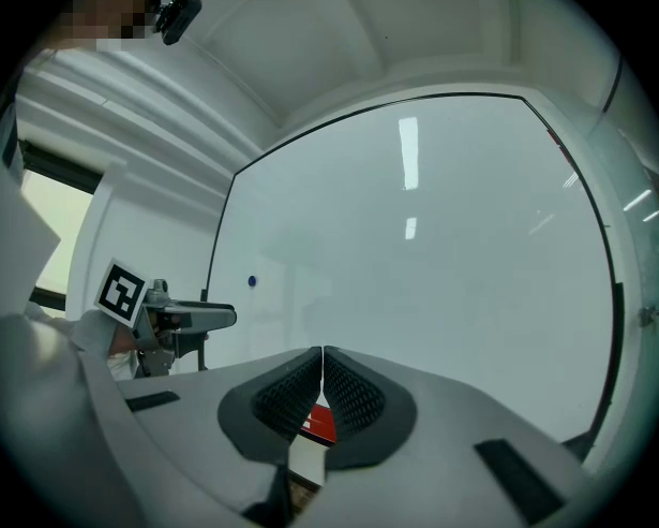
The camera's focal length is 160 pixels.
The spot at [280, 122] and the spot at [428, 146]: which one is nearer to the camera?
It looks like the spot at [428, 146] is nearer.
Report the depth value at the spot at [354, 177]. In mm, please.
The camera is 353 mm from the spot at [354, 177].
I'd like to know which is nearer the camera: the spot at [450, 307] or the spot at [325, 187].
The closer one is the spot at [450, 307].
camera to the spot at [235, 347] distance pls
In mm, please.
410 mm or so.
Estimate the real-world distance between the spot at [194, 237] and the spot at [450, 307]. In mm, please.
About 1427 mm.
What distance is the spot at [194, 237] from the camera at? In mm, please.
I'd say 976 mm.
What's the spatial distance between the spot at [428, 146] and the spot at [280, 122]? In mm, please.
Roughly 2092 mm.
